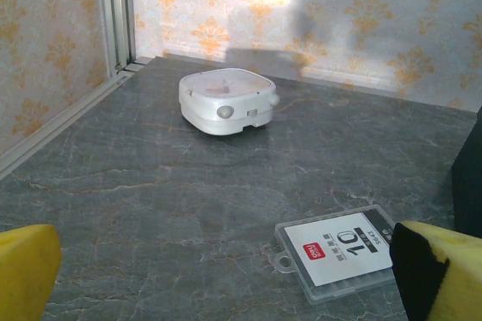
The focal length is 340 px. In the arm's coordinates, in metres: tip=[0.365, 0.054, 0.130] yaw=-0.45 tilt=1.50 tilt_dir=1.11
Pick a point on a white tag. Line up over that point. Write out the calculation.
White tag: at (343, 248)
Spot straight below the gripper: below the image
Error right in the image ≈ 0.092 m
Error up in the image ≈ 0.089 m
Image right, in the arm's axes = (cos(yaw), sin(yaw)) = (cos(-0.45), sin(-0.45)) = (0.900, -0.435)
Image up, in the arm's axes = (-sin(yaw), cos(yaw)) = (0.435, 0.900)
Move = error right * image right + error up * image up = 0.092 * (0.900, -0.435) + 0.089 * (0.435, 0.900) = (0.122, 0.040) m
Goal = tip + move = (0.365, 0.054) + (0.122, 0.040) = (0.487, 0.094) m
Length of the move = sqrt(0.122^2 + 0.040^2) = 0.128 m
Lined up to begin with (within 0.02 m)? 0.128 >= 0.02, so no
